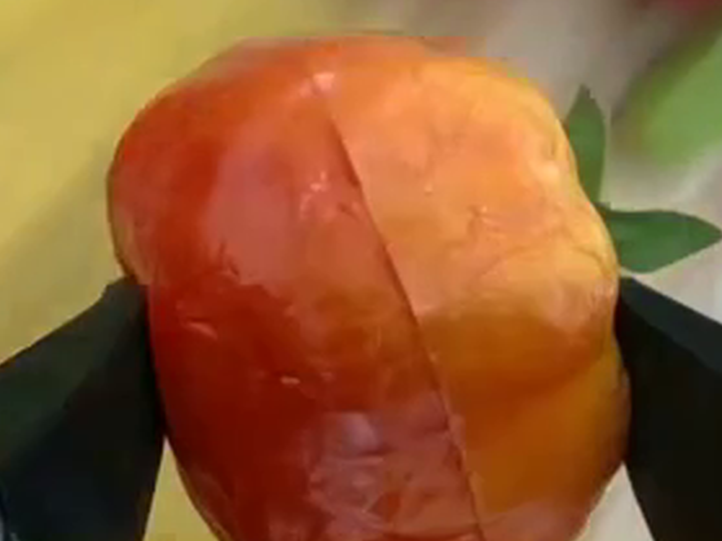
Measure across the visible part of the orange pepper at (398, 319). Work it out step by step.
True span ≈ 5.4 cm
Edges: (161, 386), (617, 258)
Apparent span = sqrt((617 - 161)^2 + (386 - 258)^2) = 474 px
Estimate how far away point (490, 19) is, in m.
0.373
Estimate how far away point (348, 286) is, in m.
0.086
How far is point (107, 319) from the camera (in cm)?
9.1
